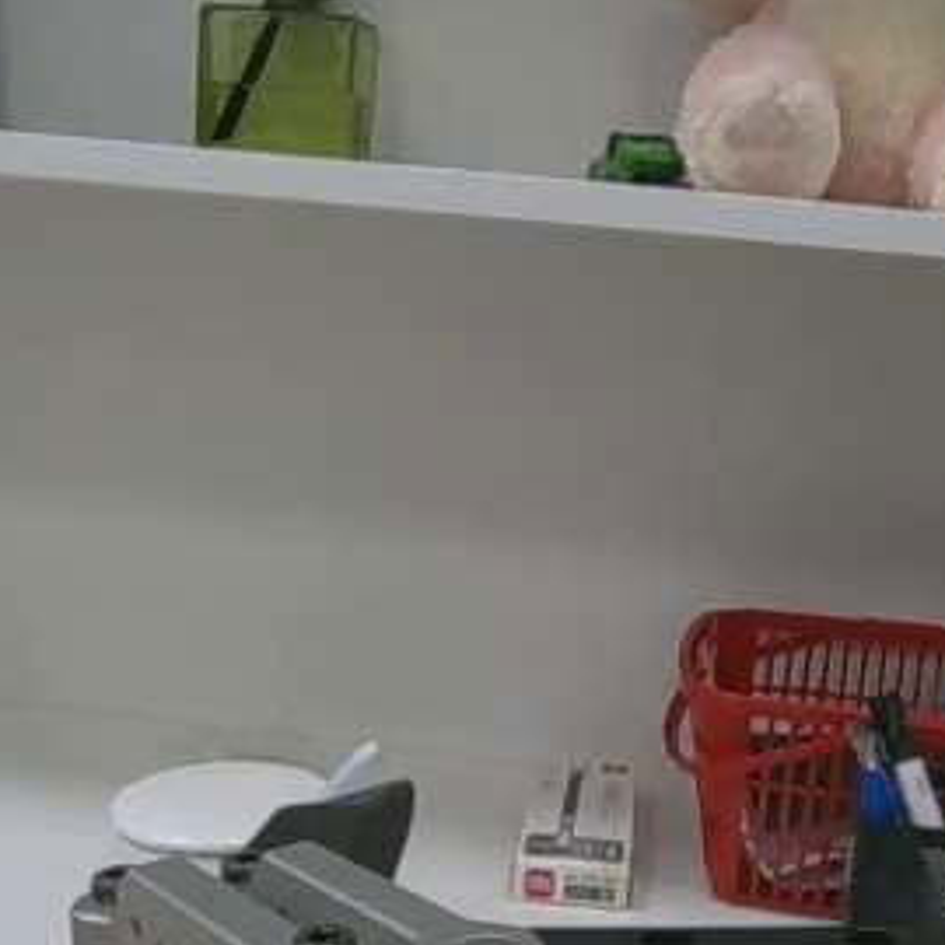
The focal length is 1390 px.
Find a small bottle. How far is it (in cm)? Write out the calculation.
Location: (285, 68)
Edges: (202, 50), (377, 60)
Apparent size = √((377 - 202)² + (60 - 50)²) = 175 px
True size ≈ 9.3 cm
Distance from the camera = focal length × true size / apparent size = 1390 × 9.3 / 175 = 73.9 cm
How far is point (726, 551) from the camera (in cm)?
80.1
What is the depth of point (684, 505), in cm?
79.9
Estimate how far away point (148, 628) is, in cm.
83.4
